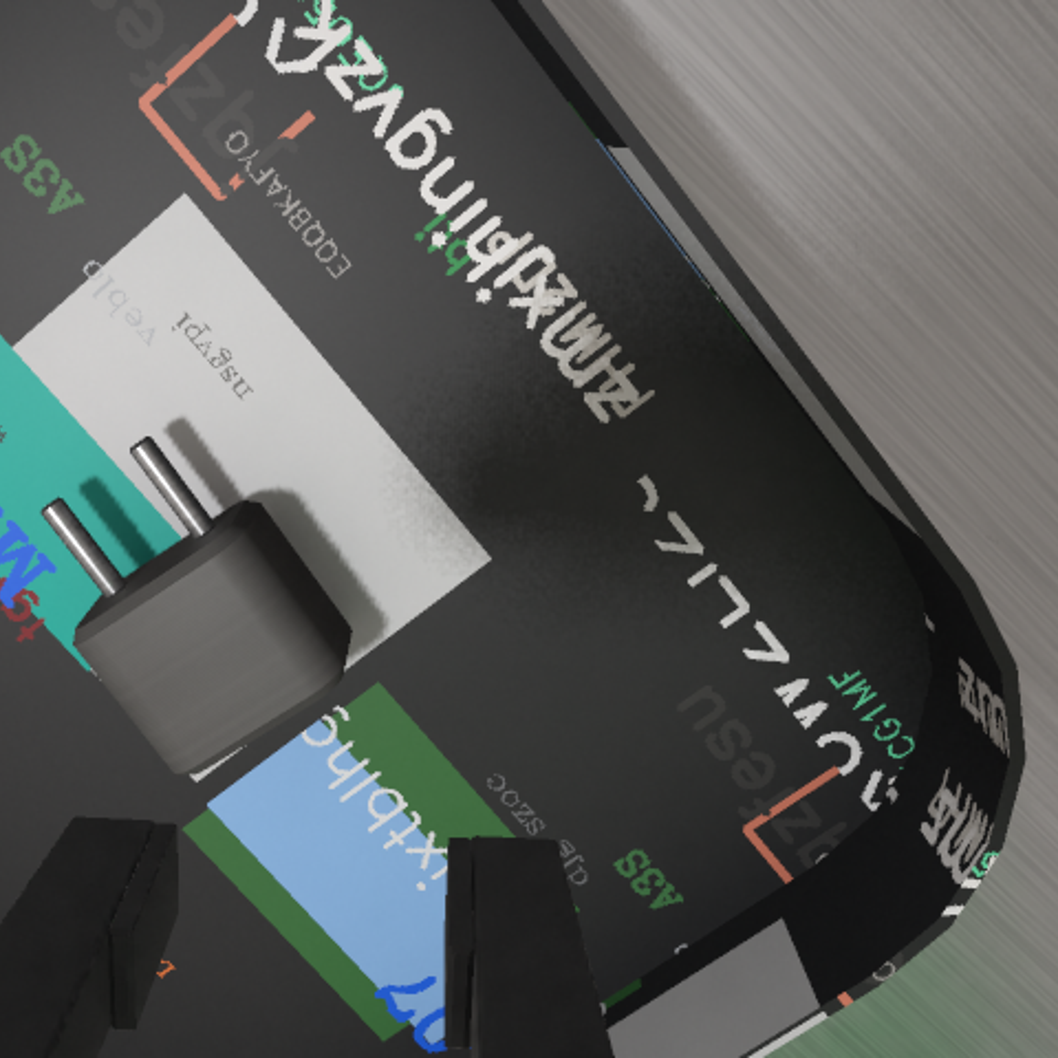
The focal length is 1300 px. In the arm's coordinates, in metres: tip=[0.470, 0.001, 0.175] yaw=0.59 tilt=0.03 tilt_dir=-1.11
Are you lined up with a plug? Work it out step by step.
Plug: pixel (206, 627)
Going straight down, the gripper lands at: (379, 523)
Error right in the picture ≈ -0.026 m
Error up in the picture ≈ -0.010 m
Picture right, in the arm's axes = (cos(yaw), sin(yaw)) = (cos(0.59), sin(0.59)) = (0.831, 0.556)
Picture up, in the arm's axes = (-sin(yaw), cos(yaw)) = (-0.556, 0.831)
Move = error right × picture right + error up × picture up = -0.026 × (0.831, 0.556) + (-0.010) × (-0.556, 0.831) = (-0.016, -0.023) m
Target = tip + move = (0.470, 0.001) + (-0.016, -0.023) = (0.454, -0.022) m
Length of the move = √((-0.016)² + (-0.023)²) = 0.028 m
Lined up (within 0.02 m)? 0.028 ≥ 0.02, so no
